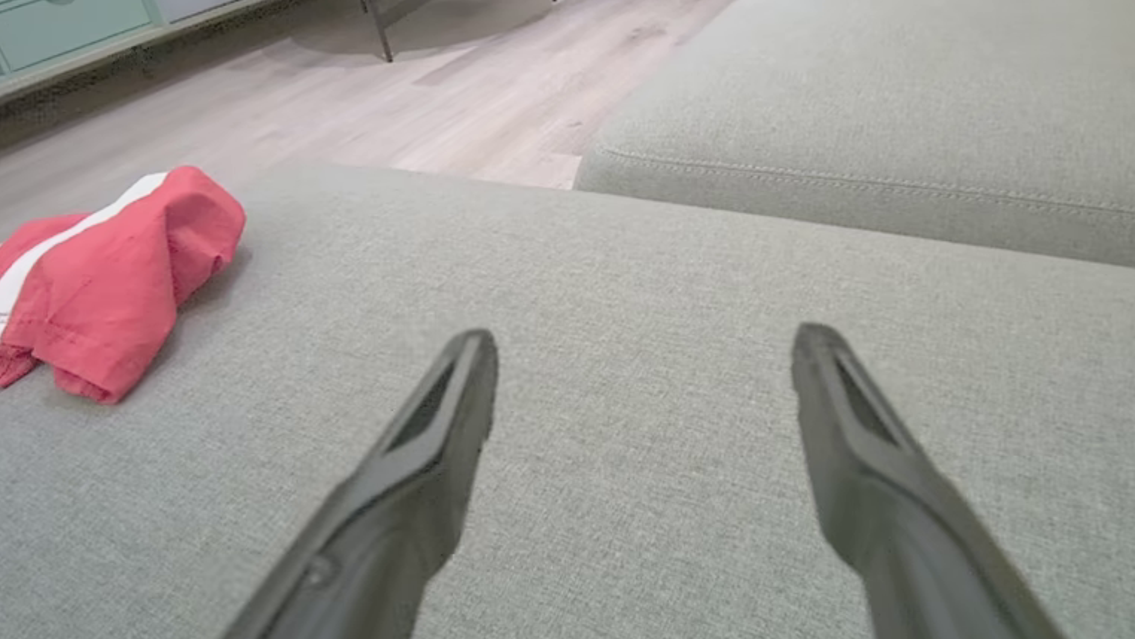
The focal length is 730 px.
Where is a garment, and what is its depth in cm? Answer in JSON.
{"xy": [85, 282], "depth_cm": 38.0}
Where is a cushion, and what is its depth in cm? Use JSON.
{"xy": [946, 88], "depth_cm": 62.9}
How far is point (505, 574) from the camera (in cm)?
25.5
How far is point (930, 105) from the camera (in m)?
0.613
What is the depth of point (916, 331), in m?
0.340
